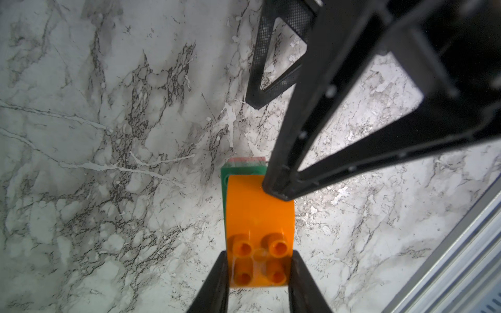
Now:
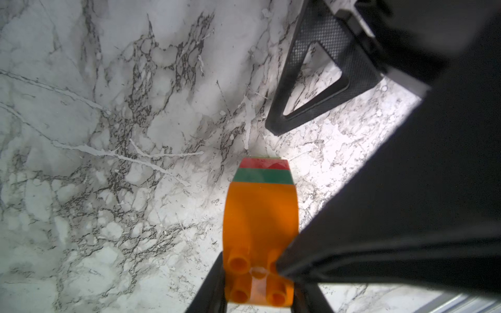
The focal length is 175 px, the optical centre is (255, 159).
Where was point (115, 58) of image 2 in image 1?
[117, 85]
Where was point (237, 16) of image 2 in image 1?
[213, 44]
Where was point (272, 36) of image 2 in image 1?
[242, 54]
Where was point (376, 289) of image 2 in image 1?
[367, 264]
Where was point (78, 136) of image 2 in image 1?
[84, 154]
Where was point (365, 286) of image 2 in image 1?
[357, 263]
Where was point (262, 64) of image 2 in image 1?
[237, 76]
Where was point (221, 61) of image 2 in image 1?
[203, 78]
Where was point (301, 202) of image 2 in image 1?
hidden
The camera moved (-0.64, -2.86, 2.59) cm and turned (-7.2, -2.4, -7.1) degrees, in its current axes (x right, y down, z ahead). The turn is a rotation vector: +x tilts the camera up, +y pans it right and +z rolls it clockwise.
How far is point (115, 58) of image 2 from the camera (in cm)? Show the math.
In image 1: (117, 85)
Lens distortion: small, but non-square pixels can throw off triangulation
Depth ≈ 13.3 cm
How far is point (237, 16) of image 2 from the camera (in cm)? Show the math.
In image 1: (213, 44)
Lens distortion: small, but non-square pixels can throw off triangulation
Depth ≈ 12.3 cm
